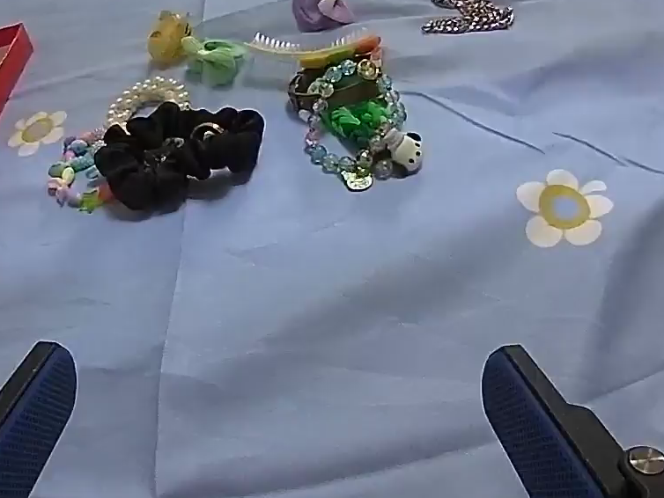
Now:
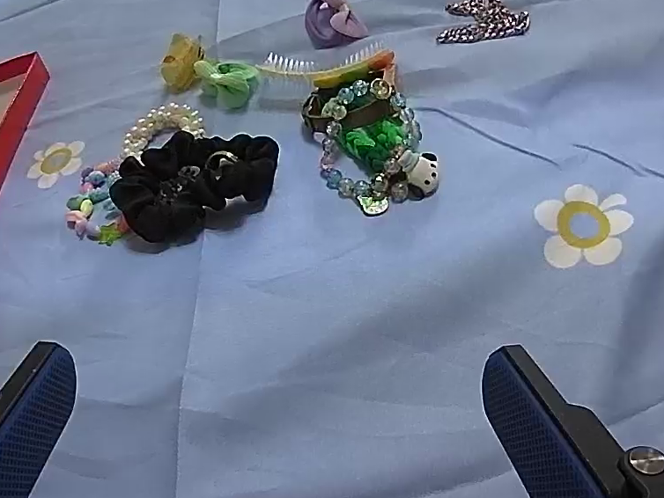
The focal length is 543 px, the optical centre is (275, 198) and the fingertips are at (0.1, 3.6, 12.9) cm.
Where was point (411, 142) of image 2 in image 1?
[396, 121]
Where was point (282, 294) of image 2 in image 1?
[265, 263]
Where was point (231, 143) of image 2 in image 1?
[216, 116]
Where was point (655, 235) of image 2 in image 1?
[635, 220]
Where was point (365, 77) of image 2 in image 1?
[352, 58]
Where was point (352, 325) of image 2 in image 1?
[336, 295]
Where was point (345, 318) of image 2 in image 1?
[329, 289]
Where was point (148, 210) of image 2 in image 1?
[132, 178]
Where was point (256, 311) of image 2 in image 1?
[239, 280]
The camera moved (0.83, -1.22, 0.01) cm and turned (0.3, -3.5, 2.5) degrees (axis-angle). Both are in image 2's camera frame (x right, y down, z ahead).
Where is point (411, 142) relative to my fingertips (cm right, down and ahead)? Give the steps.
Same point in image 1: (396, 121)
Lens distortion: small
With the camera's turn undone = (396, 121) rotated by (-0.3, 3.5, -2.5) degrees = (428, 117)
Shift in y = 117 − 142 = -25 px
Pixels from centre = 117 − 198 = -81 px
Depth = (focal length × move down − pixels from centre × move ahead) ÷ shift = (543 × (-1.22) − (-81) × 0.01) ÷ (-25) = (-662.46 − (-0.81)) ÷ (-25) = -661.65 ÷ (-25) = 26.5 cm
Right of the camera ≈ 6.8 cm
Down from the camera ≈ -2.8 cm
From the fingertips = (right, down, depth) − fingertips = (6.8, -2.8, 26.5) − (0.1, 3.6, 12.9) = (6.7, -6.4, 13.6) cm
Would closing now pinch that exact spot? no
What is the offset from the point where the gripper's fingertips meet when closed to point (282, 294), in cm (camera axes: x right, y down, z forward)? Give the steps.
Same point in image 1: (265, 263)
Lens distortion: small
With the camera's turn undone = (265, 263) rotated by (-0.3, 3.5, -2.5) degrees = (301, 266)
Shift in y = 266 − 294 = -28 px
Pixels from centre = 266 − 198 = 68 px
Depth = (focal length × move down − pixels from centre × move ahead) ÷ shift = (543 × (-1.22) − 68 × 0.01) ÷ (-28) = (-662.46 − 0.68) ÷ (-28) = -663.14 ÷ (-28) = 23.7 cm
Right of the camera = (x − centre x) × depth ÷ focal length = (282 − 275) × 23.7 ÷ 543 = 0.3 cm
Down from the camera = (y − centre y) × depth ÷ focal length = (294 − 198) × 23.7 ÷ 543 = 4.2 cm
From the fingertips = (right, down, depth) − fingertips = (0.3, 4.2, 23.7) − (0.1, 3.6, 12.9) = (0.2, 0.6, 10.8) cm
Would closing now pinch that exact spot? no
